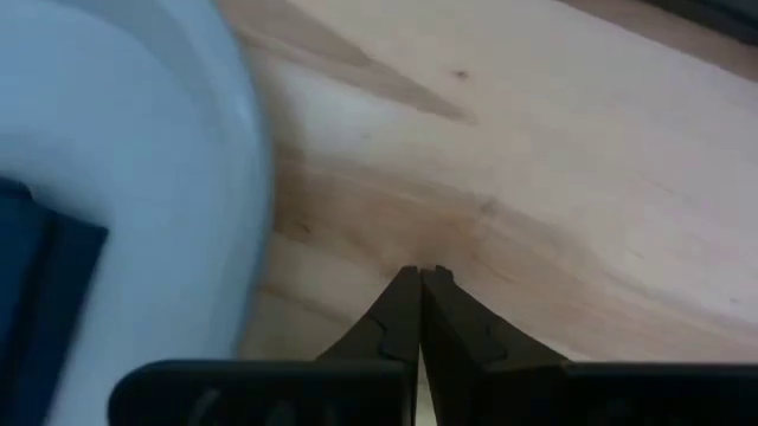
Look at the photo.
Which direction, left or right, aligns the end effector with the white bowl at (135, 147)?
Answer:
left
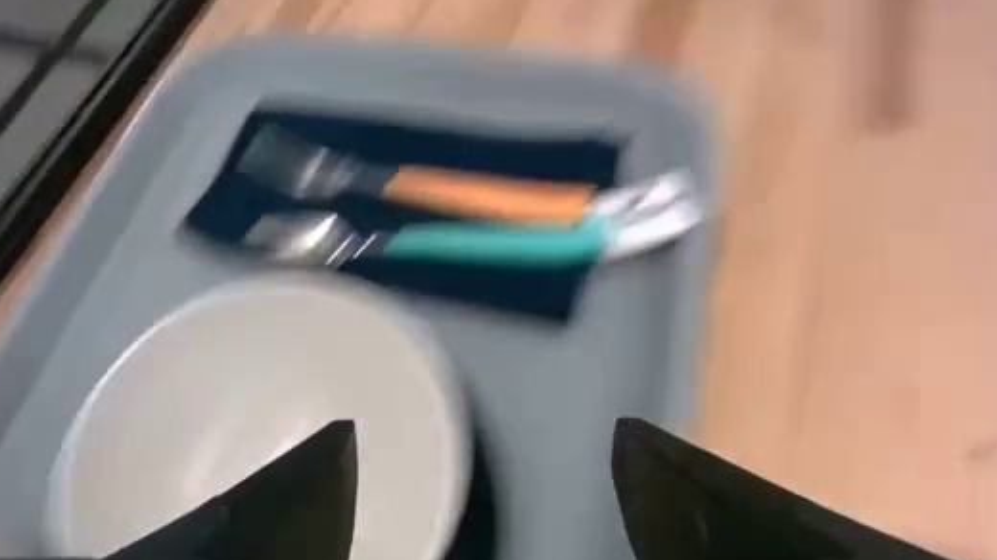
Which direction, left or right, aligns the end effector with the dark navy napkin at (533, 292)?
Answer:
right
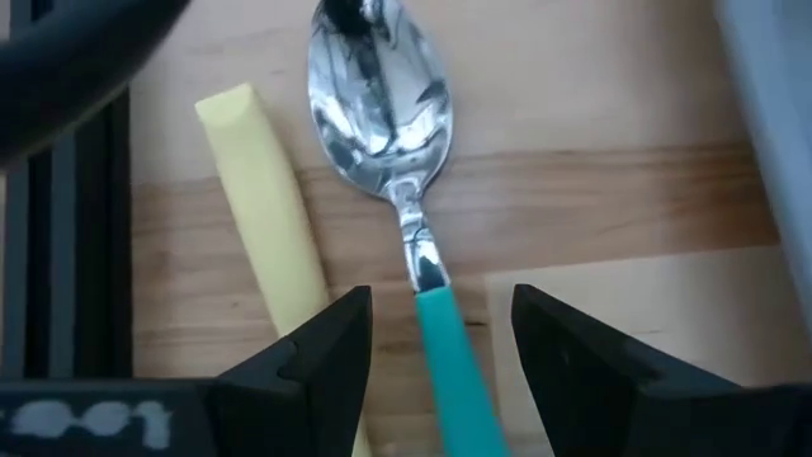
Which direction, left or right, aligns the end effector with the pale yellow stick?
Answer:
left
